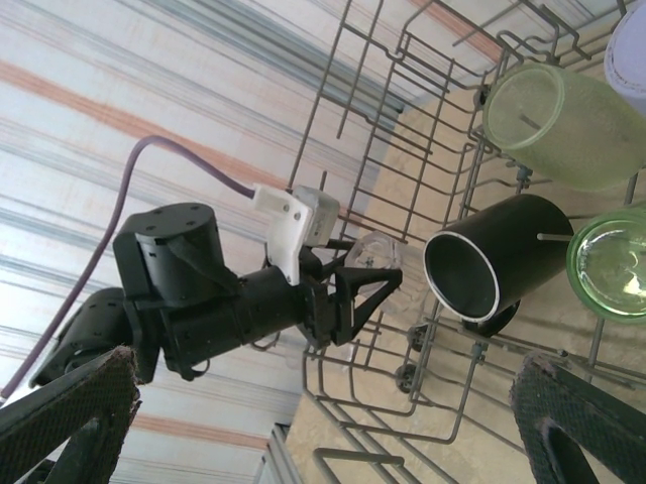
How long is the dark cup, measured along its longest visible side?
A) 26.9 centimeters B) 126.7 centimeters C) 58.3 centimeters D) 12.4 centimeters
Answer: D) 12.4 centimeters
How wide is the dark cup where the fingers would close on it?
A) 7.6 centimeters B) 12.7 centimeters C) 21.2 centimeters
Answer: A) 7.6 centimeters
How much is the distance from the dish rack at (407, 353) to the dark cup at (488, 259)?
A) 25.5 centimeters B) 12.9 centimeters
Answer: A) 25.5 centimeters
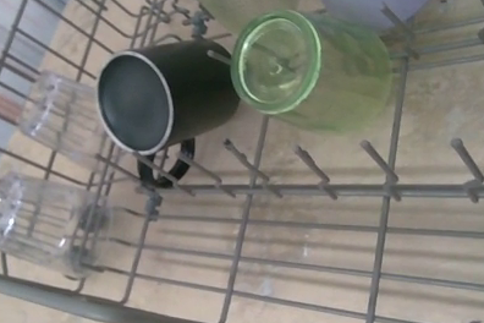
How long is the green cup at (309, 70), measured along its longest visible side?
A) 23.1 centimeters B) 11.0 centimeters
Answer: B) 11.0 centimeters
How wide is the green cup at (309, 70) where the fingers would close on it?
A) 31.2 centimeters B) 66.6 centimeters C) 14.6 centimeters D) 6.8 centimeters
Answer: D) 6.8 centimeters
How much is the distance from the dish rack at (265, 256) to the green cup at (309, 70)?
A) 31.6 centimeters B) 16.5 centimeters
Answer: B) 16.5 centimeters
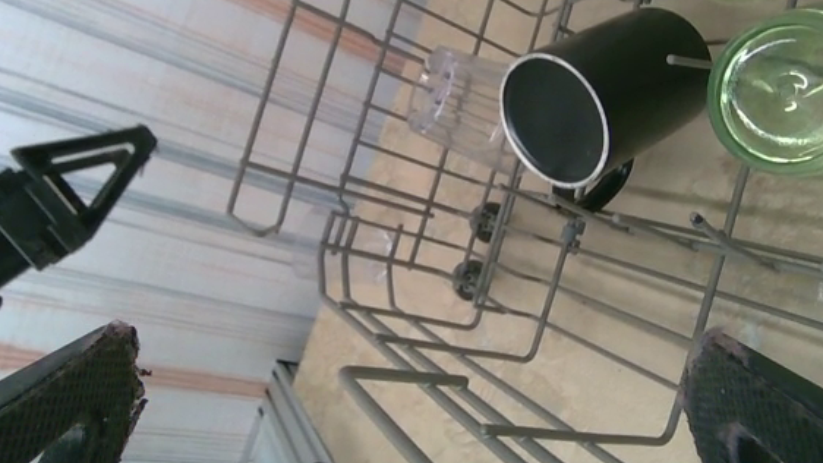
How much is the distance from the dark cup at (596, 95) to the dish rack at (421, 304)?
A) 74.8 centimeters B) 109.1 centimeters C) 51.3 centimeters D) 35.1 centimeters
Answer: D) 35.1 centimeters
